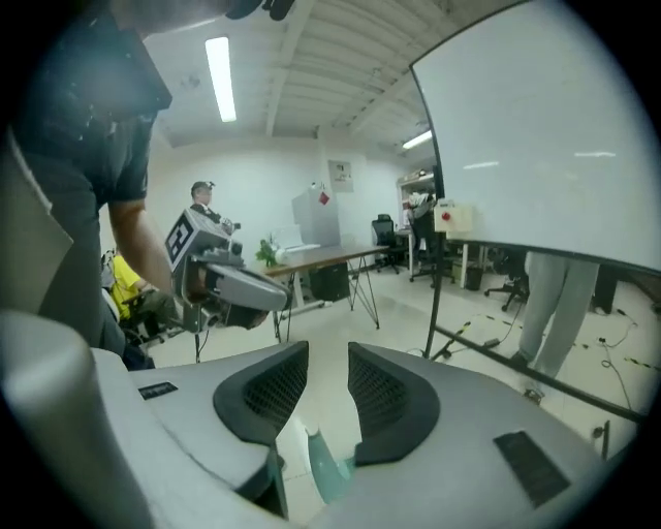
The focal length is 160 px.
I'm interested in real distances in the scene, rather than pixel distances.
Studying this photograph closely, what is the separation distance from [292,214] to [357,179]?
5.851 ft

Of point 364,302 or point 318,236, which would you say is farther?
point 318,236

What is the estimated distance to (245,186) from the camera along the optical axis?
266.1cm

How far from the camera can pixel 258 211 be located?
2828 mm

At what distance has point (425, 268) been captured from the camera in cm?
297.6

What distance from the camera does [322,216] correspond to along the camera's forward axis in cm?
266.5

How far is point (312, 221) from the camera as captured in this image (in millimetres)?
2570

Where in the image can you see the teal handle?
(318, 470)

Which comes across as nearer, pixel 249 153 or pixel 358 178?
pixel 249 153

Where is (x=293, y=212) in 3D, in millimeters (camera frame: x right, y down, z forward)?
(-667, -1014, 3017)

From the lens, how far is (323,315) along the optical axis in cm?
202.5

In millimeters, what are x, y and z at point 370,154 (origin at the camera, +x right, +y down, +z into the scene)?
(1142, -2876, 3590)

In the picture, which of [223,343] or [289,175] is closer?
[223,343]

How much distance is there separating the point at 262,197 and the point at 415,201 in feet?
8.967

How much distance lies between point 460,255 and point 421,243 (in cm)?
131.0

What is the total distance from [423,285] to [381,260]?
1.641 meters

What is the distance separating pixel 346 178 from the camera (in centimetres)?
330.0

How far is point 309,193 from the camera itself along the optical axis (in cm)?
247.5
